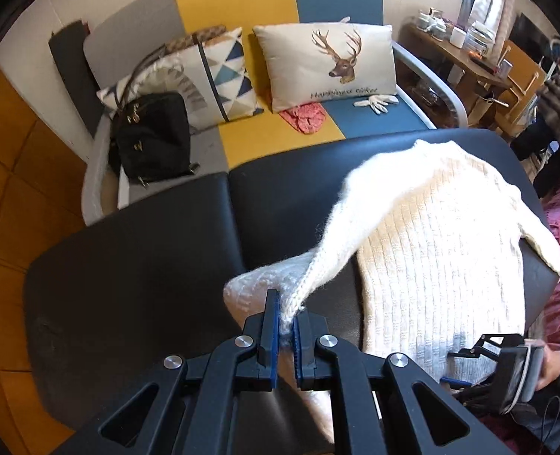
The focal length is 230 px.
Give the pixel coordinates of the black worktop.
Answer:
[137,257]

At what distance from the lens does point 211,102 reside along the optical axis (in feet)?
1.939

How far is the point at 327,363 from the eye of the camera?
68mm

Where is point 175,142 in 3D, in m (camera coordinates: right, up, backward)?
(-0.298, 0.247, -0.577)

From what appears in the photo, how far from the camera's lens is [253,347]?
7.2 centimetres

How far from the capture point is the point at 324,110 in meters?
0.660

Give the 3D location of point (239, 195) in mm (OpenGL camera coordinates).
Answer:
(-64, 52, -361)

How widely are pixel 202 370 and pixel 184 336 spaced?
279 mm

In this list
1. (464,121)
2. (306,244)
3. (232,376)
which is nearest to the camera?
(232,376)

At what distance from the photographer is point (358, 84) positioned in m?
0.594

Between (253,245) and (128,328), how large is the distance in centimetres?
26.9

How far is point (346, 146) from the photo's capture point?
368 mm

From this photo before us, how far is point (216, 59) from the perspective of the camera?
493mm

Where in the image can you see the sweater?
[428,249]

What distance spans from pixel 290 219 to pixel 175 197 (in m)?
0.211

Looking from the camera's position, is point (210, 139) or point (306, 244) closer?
point (306, 244)

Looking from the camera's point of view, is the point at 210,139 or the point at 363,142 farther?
the point at 210,139

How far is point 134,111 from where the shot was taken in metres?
0.532

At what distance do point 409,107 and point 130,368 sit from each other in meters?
1.062
